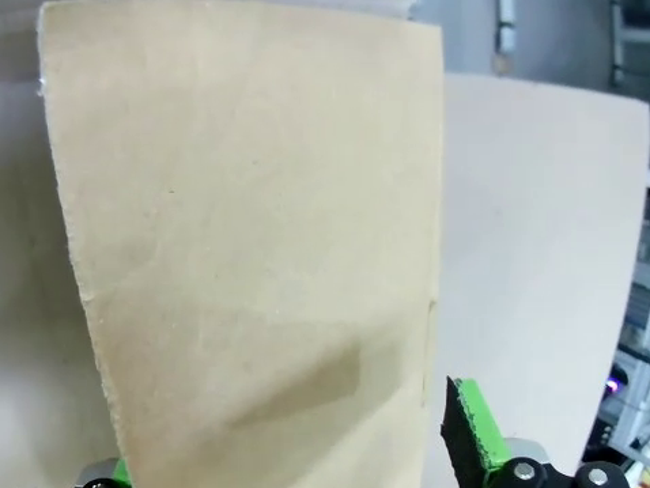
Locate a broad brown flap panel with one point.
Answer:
(254, 261)

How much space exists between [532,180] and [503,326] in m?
0.12

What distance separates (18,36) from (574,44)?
2.04 metres

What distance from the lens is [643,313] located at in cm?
134.4

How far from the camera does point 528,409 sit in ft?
1.49

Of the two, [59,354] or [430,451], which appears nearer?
[59,354]

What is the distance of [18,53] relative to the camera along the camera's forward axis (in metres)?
0.16

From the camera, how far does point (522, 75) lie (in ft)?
5.09

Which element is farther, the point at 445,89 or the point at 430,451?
the point at 430,451

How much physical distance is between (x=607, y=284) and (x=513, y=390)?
178 mm

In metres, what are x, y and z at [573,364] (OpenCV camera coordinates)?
(0.275, 0.127, 0.489)

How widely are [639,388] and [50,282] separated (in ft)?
5.09

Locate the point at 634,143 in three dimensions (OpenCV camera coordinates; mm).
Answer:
(335, -114, 459)

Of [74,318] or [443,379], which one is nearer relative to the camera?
[74,318]

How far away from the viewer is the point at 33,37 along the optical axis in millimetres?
161

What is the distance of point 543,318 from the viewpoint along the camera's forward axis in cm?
42.2

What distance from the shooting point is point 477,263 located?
0.35 meters

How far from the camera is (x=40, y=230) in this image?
18.0 centimetres
